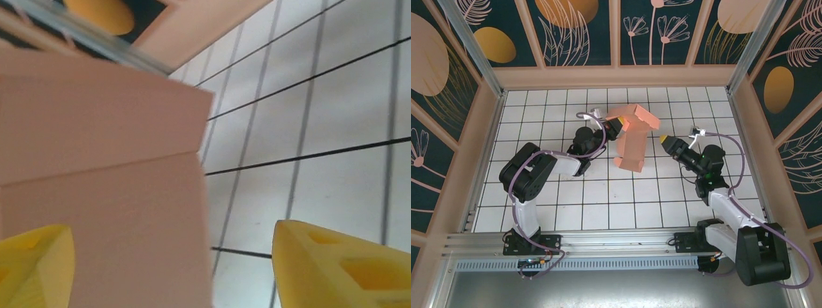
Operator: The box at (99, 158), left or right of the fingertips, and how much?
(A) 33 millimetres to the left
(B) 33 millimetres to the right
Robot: A
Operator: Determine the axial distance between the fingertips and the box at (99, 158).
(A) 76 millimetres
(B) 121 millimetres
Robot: A
